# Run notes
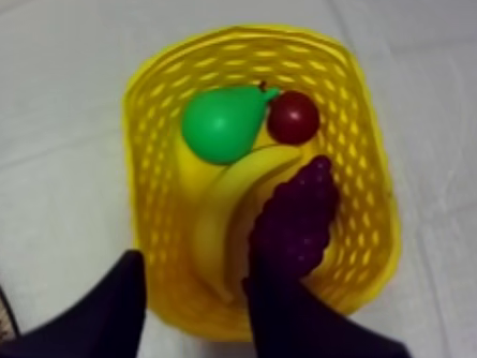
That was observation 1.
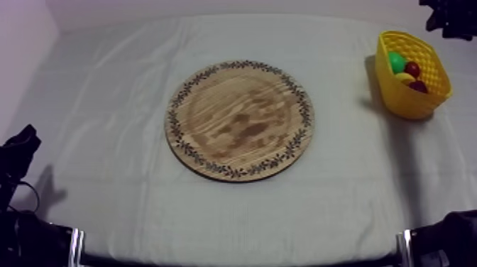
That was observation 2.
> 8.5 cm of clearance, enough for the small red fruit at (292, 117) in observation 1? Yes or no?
Yes
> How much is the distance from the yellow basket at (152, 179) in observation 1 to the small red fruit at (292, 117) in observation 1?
~12.8 cm
